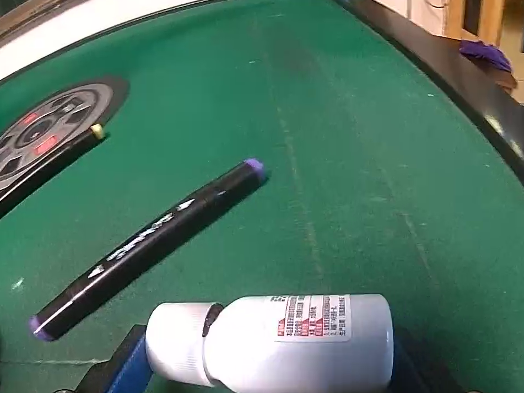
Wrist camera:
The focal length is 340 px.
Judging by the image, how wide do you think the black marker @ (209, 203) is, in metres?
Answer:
Maybe 0.017m.
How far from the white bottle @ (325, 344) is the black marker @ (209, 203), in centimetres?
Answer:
It's about 9.3cm.
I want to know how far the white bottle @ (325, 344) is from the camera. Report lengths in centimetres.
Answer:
Looks like 8.7cm.
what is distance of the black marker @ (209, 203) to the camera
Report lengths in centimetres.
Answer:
Its depth is about 15.6cm.
